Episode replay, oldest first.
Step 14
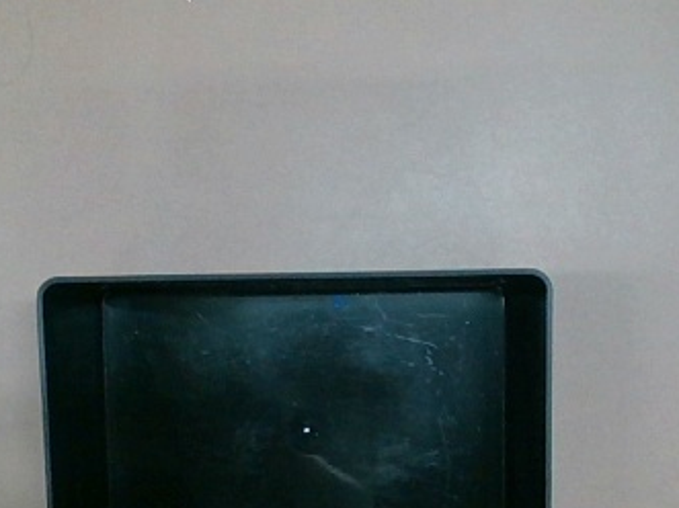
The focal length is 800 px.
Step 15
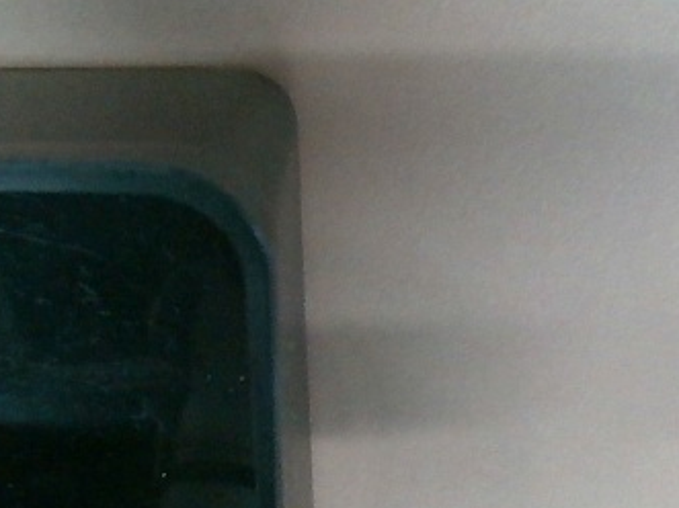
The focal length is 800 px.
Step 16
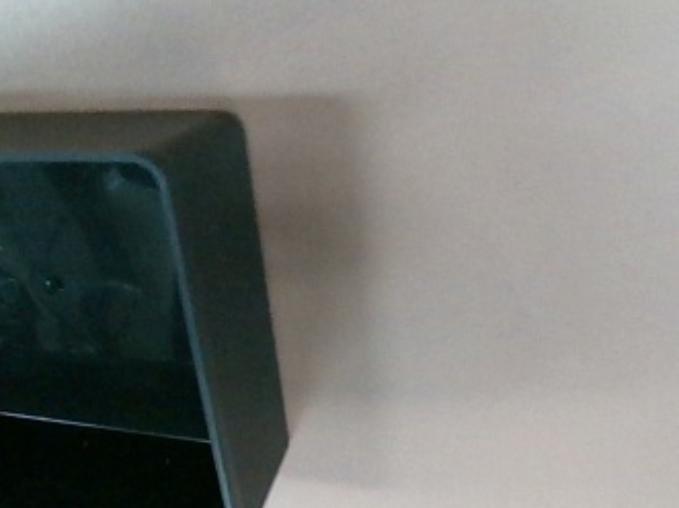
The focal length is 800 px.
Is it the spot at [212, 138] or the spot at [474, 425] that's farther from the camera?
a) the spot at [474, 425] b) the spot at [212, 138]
a)
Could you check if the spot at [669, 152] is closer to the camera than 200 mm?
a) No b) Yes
a)
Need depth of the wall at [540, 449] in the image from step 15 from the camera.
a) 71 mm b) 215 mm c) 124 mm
b)
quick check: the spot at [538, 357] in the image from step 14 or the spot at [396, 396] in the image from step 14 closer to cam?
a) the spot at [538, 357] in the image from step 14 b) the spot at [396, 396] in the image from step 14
a)
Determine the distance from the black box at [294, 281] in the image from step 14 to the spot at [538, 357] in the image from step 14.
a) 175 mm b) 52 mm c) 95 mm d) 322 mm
a)
